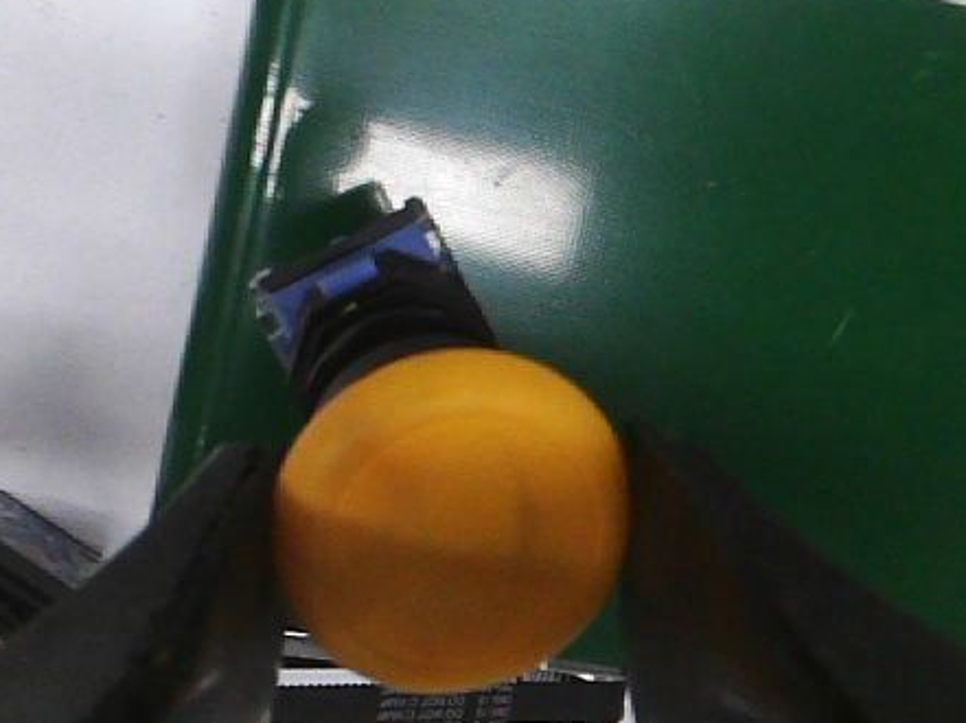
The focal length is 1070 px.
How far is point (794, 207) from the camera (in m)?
0.220
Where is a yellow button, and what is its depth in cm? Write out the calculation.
Position in the image: (450, 531)
Opposite edges: (274, 520), (627, 520)
Span in pixels = 627 - 274 = 353 px
Physical span: about 3.8 cm
Depth = focal length * physical span / span in pixels = 1070 * 3.8 / 353 = 11.5 cm
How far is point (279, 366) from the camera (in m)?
0.209
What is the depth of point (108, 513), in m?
0.277
